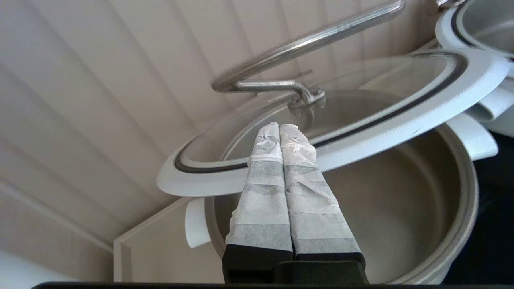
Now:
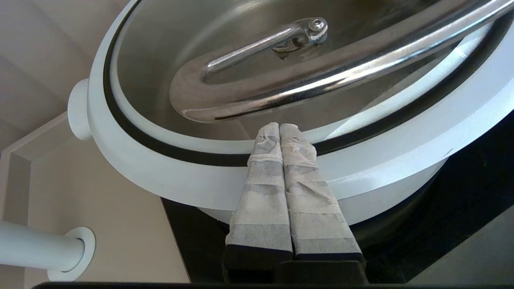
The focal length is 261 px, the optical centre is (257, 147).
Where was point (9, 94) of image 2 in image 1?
[127, 200]
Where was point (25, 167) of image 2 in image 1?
[129, 253]
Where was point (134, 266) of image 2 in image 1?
out of view
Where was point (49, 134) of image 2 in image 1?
[148, 228]
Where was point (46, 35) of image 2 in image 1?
[159, 163]
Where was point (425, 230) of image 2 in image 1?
out of view
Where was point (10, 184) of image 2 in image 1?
[123, 269]
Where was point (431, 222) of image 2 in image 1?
out of view
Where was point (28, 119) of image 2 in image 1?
[133, 216]
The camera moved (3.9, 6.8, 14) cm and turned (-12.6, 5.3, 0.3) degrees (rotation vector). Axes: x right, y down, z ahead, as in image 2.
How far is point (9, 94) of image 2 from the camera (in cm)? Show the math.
In image 1: (127, 200)
Lens distortion: small
Without the rotation = (127, 200) rotated by (12.6, -5.3, -0.3) degrees = (99, 144)
Shift in x = 99 − 9 = 90 px
Pixels from centre = 99 − 257 = -158 px
Depth = (focal length × move right − pixels from centre × move ahead) / shift = (261 × 3.9 − (-158) × 14) / 90 = (1017.9 − (-2212)) / 90 = 3229.9 / 90 = 35.9 cm
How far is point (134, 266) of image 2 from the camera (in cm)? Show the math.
In image 1: out of view, so can't triangulate
Depth ≈ 24.1 cm
